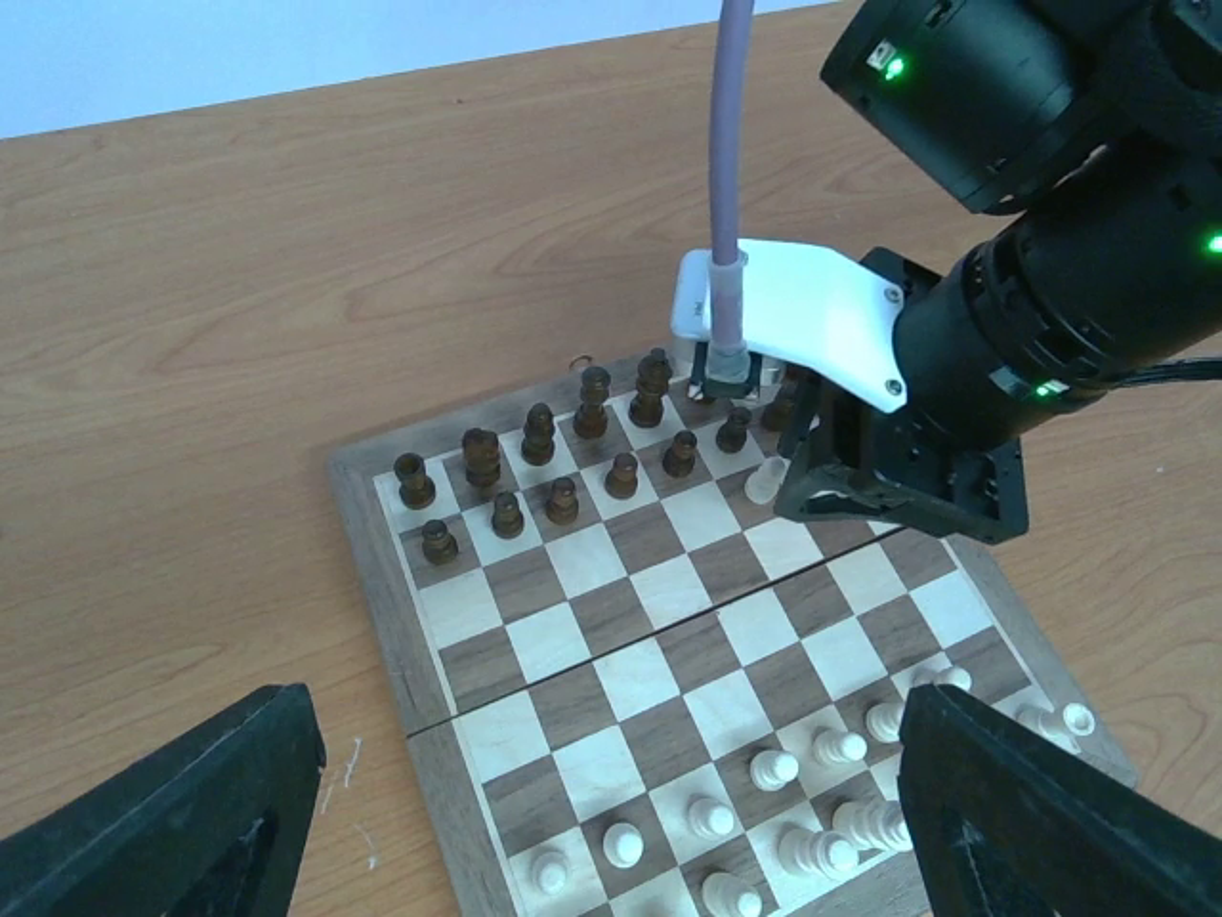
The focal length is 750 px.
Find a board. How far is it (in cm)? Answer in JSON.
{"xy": [596, 669], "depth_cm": 32.7}
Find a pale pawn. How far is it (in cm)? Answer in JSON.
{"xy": [808, 851], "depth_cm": 29.7}
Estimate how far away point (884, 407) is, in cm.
24.1
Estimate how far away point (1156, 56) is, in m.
0.154
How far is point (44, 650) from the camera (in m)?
0.335
